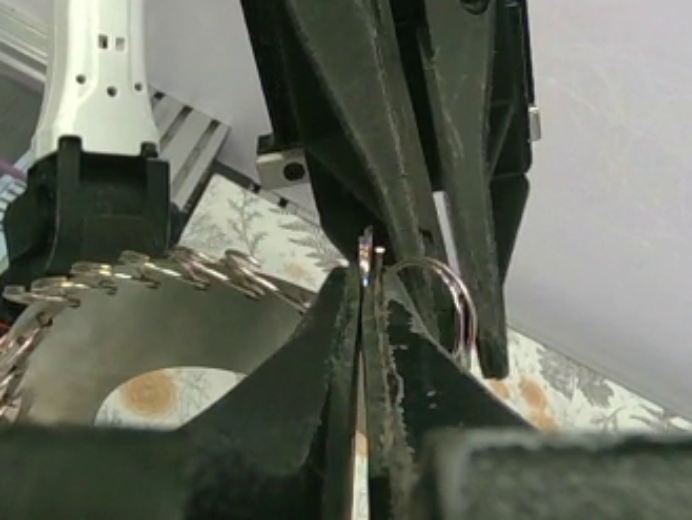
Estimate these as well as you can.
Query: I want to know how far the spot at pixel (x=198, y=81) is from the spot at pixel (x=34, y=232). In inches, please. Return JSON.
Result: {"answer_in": 14.3}
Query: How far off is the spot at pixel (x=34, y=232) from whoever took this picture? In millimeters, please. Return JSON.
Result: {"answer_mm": 461}
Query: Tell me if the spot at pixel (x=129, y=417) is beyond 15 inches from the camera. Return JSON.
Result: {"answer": true}
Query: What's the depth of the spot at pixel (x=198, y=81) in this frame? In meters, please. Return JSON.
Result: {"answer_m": 0.786}
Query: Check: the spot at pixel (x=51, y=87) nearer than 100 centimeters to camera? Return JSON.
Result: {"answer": true}
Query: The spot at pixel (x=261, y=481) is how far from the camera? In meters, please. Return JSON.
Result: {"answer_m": 0.043}
